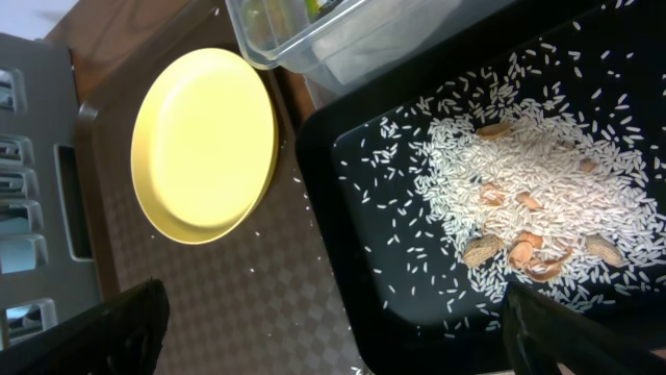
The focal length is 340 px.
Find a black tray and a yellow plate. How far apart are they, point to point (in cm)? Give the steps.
Black tray: pixel (406, 347), depth ~ 23.8 cm
Yellow plate: pixel (204, 141), depth ~ 33.2 cm
Offset in the image plane ~ 23.8 cm
Depth offset = 33.2 - 23.8 = 9.4 cm
Total distance = sqrt(offset in the image plane**2 + depth offset**2) = sqrt(23.8**2 + 9.4**2) = 25.6 cm
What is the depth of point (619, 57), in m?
0.19
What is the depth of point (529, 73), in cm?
21.2
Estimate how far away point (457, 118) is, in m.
0.23
